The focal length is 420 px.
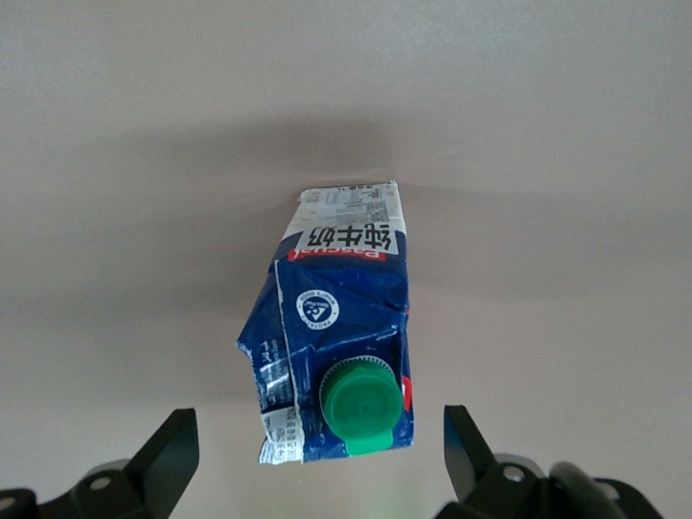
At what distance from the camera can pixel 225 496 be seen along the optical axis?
48.2cm

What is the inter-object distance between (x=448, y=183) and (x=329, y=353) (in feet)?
0.684

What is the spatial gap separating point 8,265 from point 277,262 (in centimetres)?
33.5

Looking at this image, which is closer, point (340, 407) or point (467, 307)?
point (340, 407)

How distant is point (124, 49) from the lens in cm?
29.6

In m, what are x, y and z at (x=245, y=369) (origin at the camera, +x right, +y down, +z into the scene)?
(-0.100, 0.105, 0.406)

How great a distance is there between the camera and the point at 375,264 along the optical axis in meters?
0.187

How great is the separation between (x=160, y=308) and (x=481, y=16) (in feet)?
1.146

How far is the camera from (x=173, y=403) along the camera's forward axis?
0.427 m

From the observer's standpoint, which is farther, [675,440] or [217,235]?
[675,440]

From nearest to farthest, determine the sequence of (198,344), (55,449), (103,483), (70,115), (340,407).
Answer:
(103,483)
(340,407)
(70,115)
(198,344)
(55,449)

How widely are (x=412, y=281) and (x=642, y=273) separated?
0.192 m

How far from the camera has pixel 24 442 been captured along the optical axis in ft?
1.508

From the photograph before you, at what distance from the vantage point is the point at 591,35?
28.0 cm

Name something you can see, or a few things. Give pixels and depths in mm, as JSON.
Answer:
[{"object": "green cap", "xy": [360, 407], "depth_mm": 158}]

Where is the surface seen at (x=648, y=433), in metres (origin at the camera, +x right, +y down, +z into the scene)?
(0.301, 0.173, 0.417)

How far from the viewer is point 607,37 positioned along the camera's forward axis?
0.918ft

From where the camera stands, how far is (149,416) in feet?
1.430
